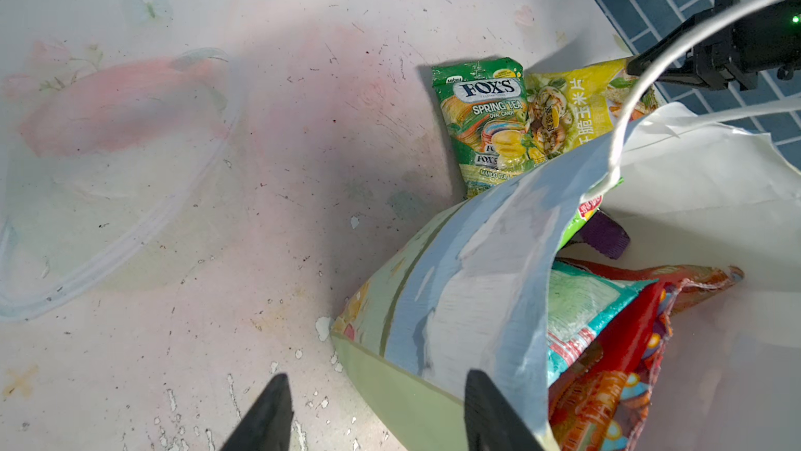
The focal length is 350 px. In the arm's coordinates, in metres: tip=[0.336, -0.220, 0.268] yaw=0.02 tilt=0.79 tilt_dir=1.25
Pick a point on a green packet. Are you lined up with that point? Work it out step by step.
Green packet: pixel (481, 87)
Spot straight below the gripper: (291, 309)
Error right in the picture ≈ 0.204 m
Error up in the picture ≈ 0.231 m
Picture right, in the arm's axes = (cos(yaw), sin(yaw)) = (cos(0.02), sin(0.02)) = (1.000, 0.020)
Picture up, in the arm's axes = (-sin(yaw), cos(yaw)) = (-0.020, 1.000)
Move = error right × picture right + error up × picture up = 0.204 × (1.000, 0.020) + 0.231 × (-0.020, 1.000) = (0.199, 0.235) m
New position = tip + move = (0.336, -0.220) + (0.199, 0.235) = (0.535, 0.015) m
Length of the move = √(0.199² + 0.235²) = 0.308 m
Lined up (within 0.02 m)? 0.308 ≥ 0.02, so no
